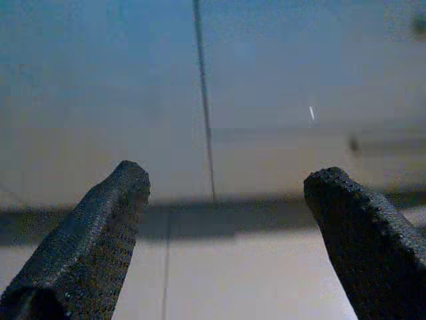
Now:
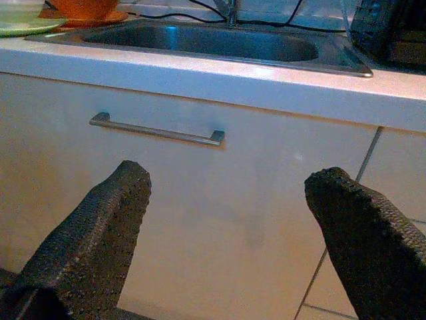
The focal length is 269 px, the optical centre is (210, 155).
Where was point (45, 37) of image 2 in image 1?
out of view
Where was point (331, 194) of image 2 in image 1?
on the gripper
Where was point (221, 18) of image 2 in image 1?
out of view
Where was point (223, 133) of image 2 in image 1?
out of view
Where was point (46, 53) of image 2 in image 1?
out of view
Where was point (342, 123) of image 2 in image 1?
out of view
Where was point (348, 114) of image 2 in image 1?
out of view
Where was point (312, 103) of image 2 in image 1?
out of view
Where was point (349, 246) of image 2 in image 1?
on the gripper
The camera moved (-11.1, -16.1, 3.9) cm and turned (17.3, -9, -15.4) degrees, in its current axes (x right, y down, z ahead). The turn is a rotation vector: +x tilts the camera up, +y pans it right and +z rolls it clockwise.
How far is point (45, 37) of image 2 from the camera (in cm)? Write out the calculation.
Same point in image 1: out of view, so can't triangulate
Estimated depth ≈ 46.7 cm
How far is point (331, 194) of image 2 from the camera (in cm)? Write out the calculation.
Same point in image 1: it moves with the camera, so can't triangulate
Estimated depth ≈ 8.8 cm
